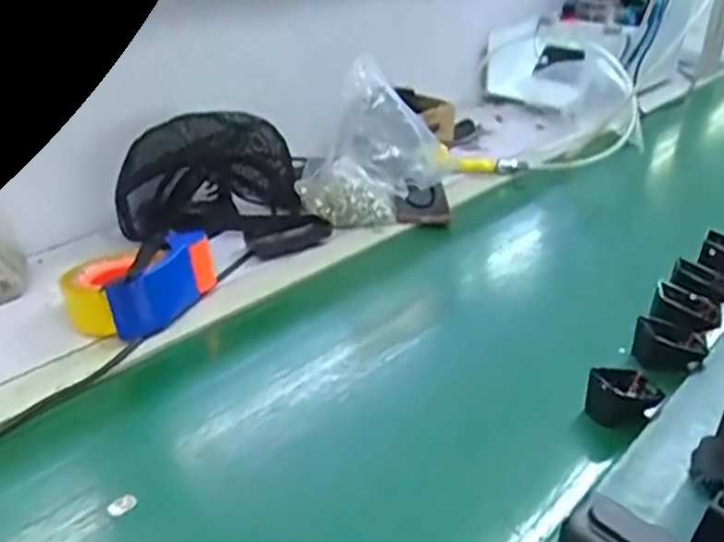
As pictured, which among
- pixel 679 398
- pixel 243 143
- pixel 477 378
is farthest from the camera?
pixel 477 378

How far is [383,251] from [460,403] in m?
0.31

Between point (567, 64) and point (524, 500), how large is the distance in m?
0.85

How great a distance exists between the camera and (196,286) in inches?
30.94

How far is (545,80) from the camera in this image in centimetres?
149.6

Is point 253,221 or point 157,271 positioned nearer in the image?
point 157,271

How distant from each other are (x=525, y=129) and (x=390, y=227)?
574mm

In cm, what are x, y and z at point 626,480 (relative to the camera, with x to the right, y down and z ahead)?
(20.6, 16.4, 57.6)

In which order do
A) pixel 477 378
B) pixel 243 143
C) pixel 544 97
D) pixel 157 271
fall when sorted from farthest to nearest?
pixel 544 97, pixel 477 378, pixel 243 143, pixel 157 271

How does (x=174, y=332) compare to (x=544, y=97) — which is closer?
(x=174, y=332)

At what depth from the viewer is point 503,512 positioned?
4.050ft

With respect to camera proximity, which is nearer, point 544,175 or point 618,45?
point 544,175

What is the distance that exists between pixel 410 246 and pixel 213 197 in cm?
29.5

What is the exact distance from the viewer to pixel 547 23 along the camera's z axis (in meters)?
1.61

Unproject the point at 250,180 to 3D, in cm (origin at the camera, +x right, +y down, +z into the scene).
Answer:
(-15.5, -12.6, 102.8)

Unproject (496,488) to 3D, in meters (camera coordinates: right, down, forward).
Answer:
(0.225, 0.364, 1.234)

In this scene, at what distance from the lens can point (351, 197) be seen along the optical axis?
3.187 ft

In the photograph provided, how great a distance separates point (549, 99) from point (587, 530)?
3.617ft

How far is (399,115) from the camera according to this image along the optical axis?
0.94 meters

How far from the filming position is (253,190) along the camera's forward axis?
1031 mm

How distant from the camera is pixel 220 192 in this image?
1.04m

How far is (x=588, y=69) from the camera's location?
134.3 centimetres

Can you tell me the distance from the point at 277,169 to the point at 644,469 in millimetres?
611
